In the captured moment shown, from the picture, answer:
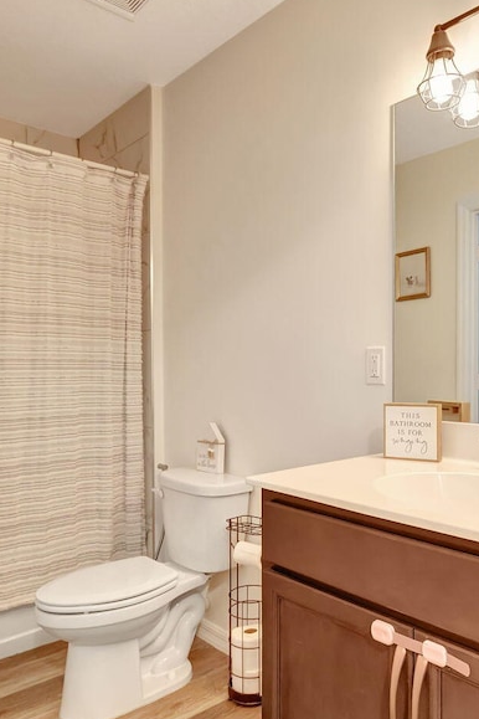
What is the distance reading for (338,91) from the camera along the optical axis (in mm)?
1775

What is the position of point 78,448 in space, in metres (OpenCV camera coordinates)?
(-0.67, 0.38, 2.44)

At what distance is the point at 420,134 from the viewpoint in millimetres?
1535

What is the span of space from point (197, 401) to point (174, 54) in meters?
1.40

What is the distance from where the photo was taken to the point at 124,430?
8.42 feet

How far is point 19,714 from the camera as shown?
1902 millimetres

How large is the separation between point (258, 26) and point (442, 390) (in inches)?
59.6

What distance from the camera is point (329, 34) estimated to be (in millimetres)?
1816

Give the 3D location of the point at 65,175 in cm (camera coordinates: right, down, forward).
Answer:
(-71, -76, 247)

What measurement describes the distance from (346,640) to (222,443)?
1.21 meters

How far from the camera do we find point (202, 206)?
2375mm

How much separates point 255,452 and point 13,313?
1.11 meters

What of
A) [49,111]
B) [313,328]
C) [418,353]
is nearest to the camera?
[418,353]

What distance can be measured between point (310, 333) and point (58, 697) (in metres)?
1.53

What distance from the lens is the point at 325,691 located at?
3.51 ft

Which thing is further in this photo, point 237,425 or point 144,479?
point 144,479

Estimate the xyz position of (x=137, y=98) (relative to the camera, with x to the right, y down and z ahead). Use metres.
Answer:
(-0.47, -1.21, 2.76)

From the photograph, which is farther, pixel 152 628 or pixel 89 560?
pixel 89 560

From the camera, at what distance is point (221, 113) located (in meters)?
2.28

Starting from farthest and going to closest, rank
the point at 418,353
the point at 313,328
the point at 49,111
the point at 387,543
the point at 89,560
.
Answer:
the point at 49,111 > the point at 89,560 > the point at 313,328 > the point at 418,353 > the point at 387,543

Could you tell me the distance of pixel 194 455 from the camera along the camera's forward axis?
241 centimetres

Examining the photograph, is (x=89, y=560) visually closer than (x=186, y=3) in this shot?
No

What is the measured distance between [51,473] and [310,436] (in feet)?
3.75
